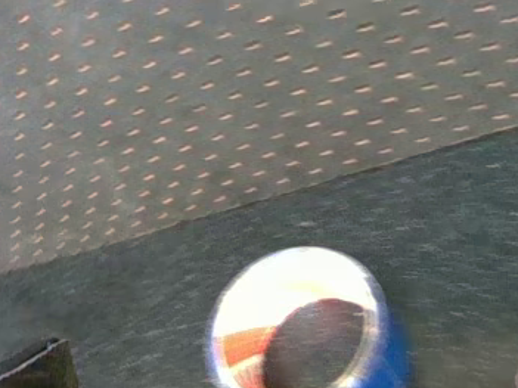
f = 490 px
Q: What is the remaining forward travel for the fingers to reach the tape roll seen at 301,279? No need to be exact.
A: Something like 15 cm.
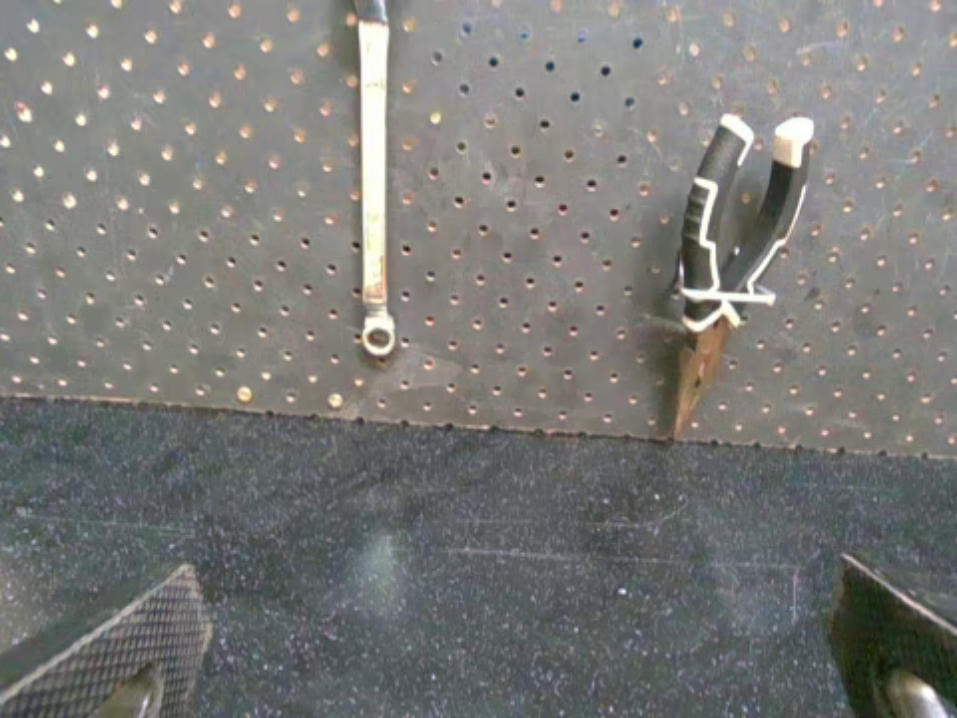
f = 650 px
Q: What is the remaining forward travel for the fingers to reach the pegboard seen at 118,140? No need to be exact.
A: Something like 24 cm.
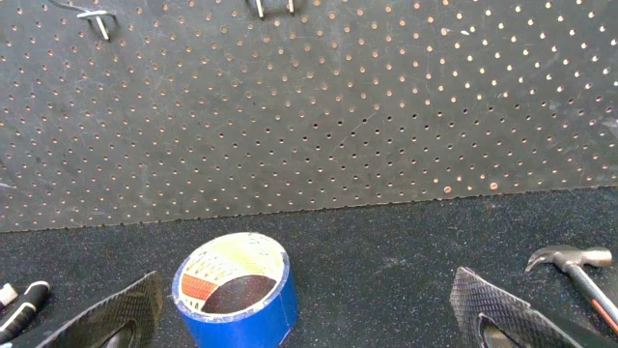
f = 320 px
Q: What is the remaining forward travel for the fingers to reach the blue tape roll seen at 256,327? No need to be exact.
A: Something like 7 cm.
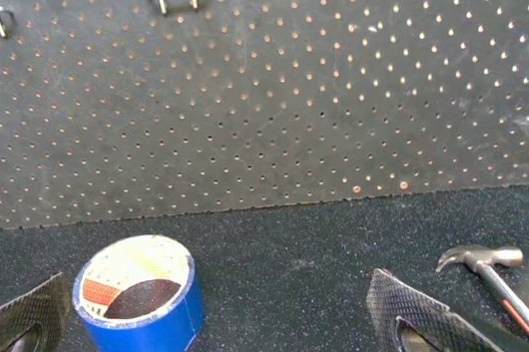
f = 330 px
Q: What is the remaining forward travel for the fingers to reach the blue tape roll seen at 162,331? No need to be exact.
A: Something like 7 cm.
